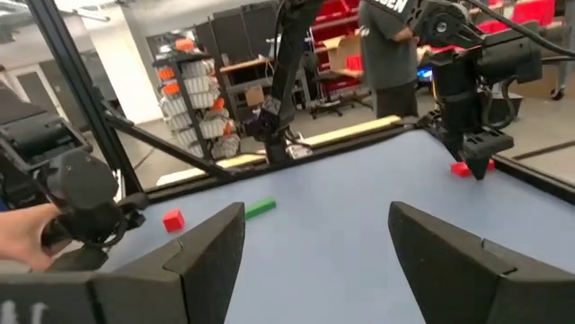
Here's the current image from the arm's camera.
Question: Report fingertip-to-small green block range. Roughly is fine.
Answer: 426 mm.

